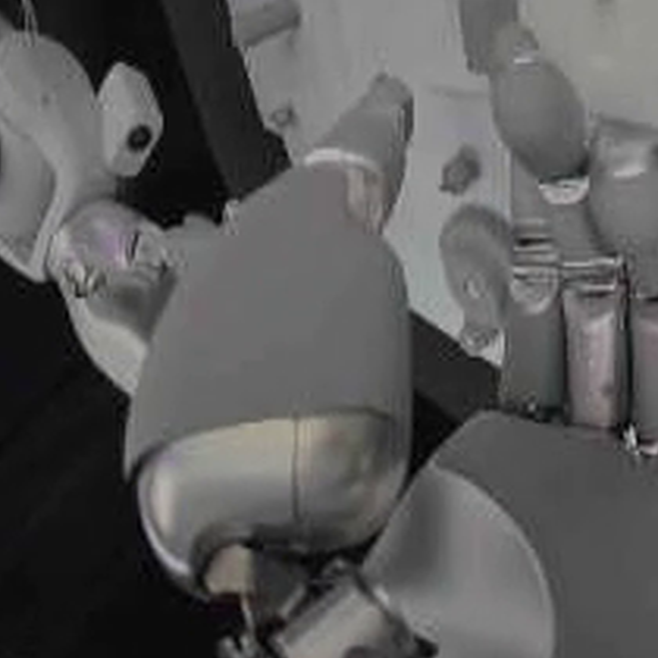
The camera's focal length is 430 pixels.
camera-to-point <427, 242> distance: 10.3in
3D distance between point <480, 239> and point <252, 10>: 6.1in
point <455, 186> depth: 7.1in
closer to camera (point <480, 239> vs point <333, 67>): point <480, 239>
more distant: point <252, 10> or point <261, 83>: point <261, 83>
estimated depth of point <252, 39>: 8.4in
